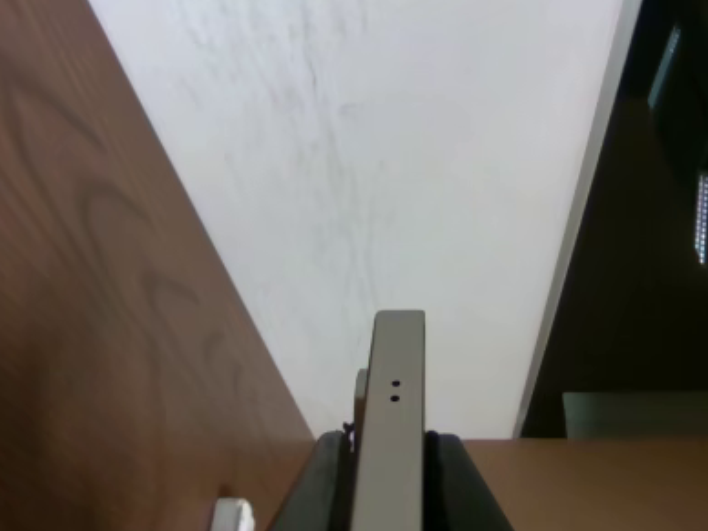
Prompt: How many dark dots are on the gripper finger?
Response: Two dots.

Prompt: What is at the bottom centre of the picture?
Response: It is a grey gripper finger with black parts on either side.

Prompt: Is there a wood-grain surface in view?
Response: Yes, there is.

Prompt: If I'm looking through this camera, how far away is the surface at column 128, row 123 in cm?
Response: about 46.4 centimetres

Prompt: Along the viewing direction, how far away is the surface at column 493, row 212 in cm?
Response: about 56.1 centimetres

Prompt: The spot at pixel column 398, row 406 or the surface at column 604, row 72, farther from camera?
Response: the surface at column 604, row 72

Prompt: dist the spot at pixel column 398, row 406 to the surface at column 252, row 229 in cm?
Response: about 54.1 centimetres

